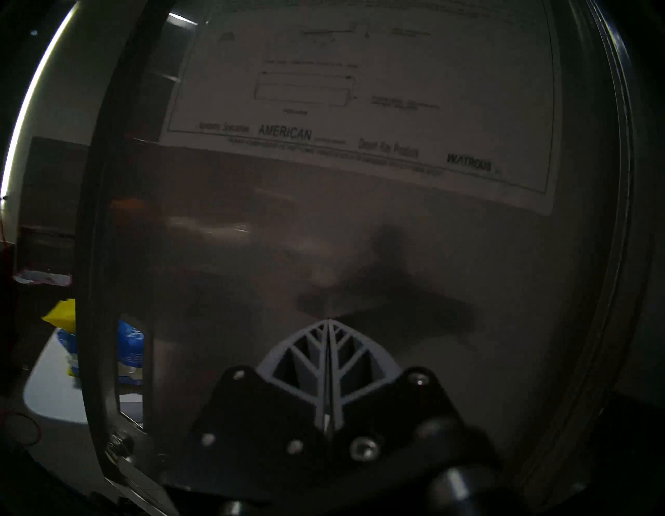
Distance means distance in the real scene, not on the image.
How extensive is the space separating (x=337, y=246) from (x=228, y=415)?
3.97 inches

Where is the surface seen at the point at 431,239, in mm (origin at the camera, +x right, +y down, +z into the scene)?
(55, -9, 132)

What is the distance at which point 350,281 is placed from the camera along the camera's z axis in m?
0.144

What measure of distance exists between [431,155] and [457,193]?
0.081 ft

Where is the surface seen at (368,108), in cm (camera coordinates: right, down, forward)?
(2.3, -8.4, 13.7)

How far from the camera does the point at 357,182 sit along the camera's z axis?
140mm

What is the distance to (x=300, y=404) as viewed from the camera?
6.7 centimetres

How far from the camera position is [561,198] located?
0.372ft

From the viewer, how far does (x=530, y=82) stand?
11.3 cm

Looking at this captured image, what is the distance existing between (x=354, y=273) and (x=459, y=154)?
0.085 meters

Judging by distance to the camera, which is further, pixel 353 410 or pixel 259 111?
pixel 259 111

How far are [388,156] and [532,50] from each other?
11.3 cm

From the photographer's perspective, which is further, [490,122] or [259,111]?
[259,111]

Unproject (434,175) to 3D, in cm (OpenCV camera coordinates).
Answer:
(5.6, -4.3, 13.0)

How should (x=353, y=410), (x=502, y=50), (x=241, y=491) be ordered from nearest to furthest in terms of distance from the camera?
1. (x=241, y=491)
2. (x=353, y=410)
3. (x=502, y=50)

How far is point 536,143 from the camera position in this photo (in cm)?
11.6

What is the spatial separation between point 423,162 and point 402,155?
1.2 centimetres

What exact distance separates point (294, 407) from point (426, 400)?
3.6 centimetres

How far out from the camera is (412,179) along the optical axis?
13.3cm

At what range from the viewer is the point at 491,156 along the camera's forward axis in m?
0.122

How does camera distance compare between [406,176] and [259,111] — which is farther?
[259,111]

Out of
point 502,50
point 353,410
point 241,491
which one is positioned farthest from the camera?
point 502,50

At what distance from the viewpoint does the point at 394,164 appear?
13.5 centimetres
